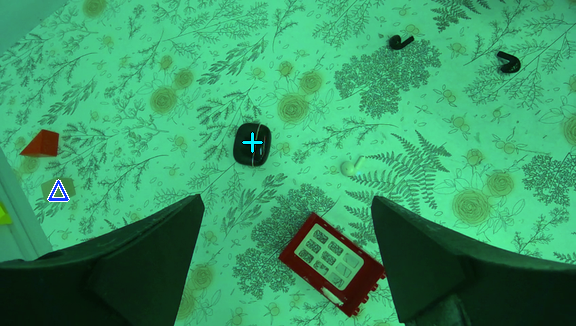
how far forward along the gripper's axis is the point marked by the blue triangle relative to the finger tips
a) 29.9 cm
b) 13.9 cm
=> b
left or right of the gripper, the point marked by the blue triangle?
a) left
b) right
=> a
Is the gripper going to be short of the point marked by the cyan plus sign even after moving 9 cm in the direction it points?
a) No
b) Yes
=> b
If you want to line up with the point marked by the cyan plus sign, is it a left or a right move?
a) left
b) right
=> a
